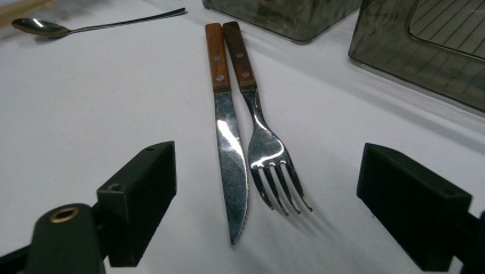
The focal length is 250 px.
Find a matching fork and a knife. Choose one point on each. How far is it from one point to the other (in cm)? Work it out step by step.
Matching fork: pixel (268, 155), depth ≈ 14.6 cm
Knife: pixel (231, 160), depth ≈ 14.5 cm
Gap in the image plane ≈ 2.2 cm
Depth gap = 14.6 - 14.5 = 0.1 cm
Straight-line distance = √(gap in the image plane² + depth gap²) = √(2.2² + 0.1²) = 2.2 cm
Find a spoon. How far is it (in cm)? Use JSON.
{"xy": [46, 29], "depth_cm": 27.3}
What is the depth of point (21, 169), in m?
0.160
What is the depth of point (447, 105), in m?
0.158
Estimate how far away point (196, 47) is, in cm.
23.5
